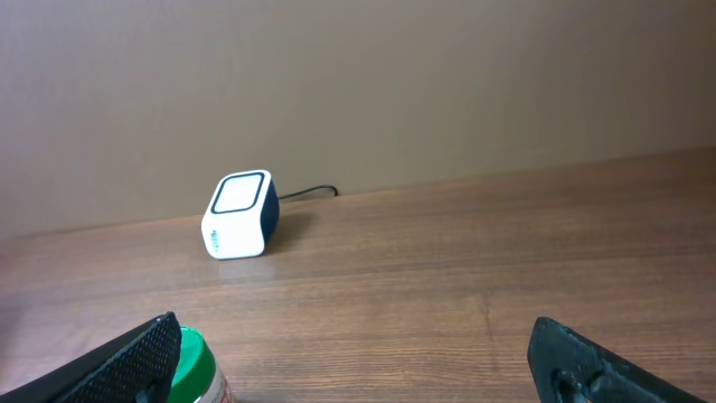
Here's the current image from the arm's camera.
Q: Is the jar positioned less than 450 mm from the arm's fingertips? Return a boolean.
A: True
